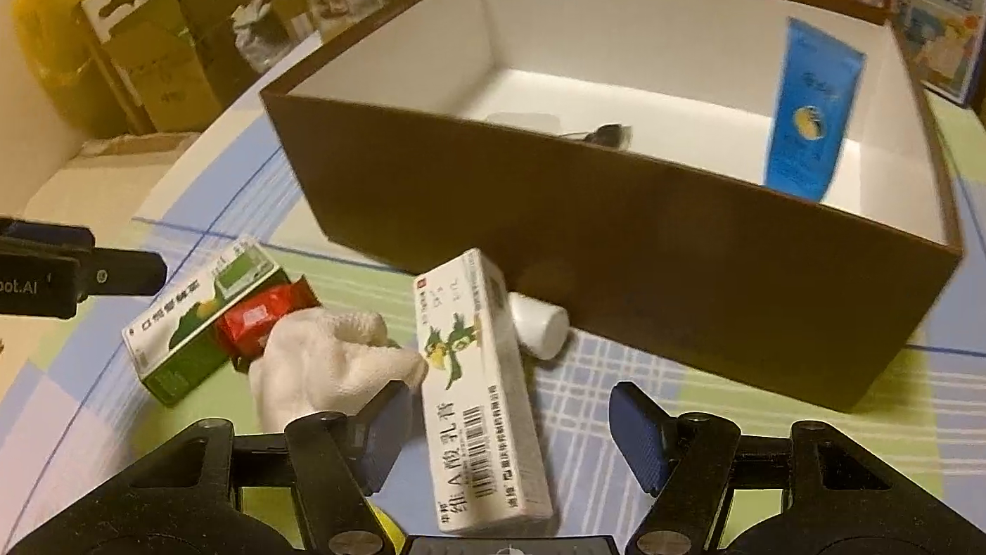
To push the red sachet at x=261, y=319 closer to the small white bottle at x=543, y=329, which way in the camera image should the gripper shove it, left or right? right
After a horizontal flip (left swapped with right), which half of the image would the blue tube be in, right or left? left
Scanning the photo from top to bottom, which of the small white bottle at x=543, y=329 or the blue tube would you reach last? the small white bottle
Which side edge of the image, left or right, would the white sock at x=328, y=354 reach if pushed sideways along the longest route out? right
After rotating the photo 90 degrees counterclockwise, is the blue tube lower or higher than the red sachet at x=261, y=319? higher
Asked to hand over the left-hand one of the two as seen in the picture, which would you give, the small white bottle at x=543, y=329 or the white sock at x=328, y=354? the white sock
